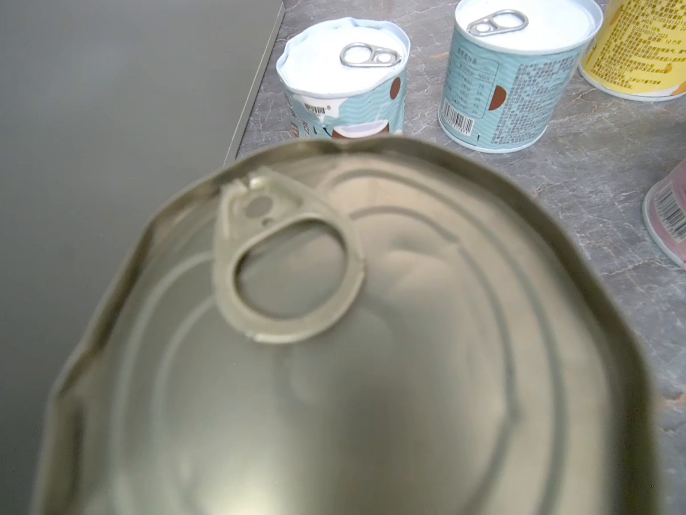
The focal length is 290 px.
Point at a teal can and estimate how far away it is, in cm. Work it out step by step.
Pixel: (343, 63)
Edge pixels: (279, 75), (406, 81)
Size in pixels = √((406 − 279)² + (81 − 75)²) = 127 px
Physical size ≈ 6.9 cm
Distance from the camera = focal length × physical size / size in pixels = 290 × 6.9 / 127 = 15.8 cm
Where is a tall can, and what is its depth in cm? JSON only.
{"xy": [520, 41], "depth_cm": 15.5}
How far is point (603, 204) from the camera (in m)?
0.169
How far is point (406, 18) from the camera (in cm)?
30.7
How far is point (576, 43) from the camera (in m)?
0.147
